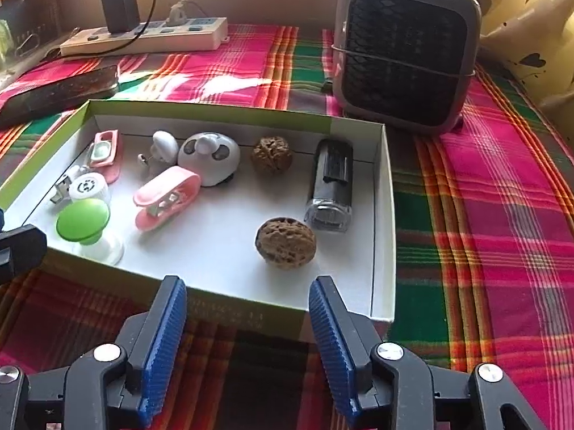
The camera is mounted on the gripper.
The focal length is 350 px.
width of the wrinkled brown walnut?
~1.2 in
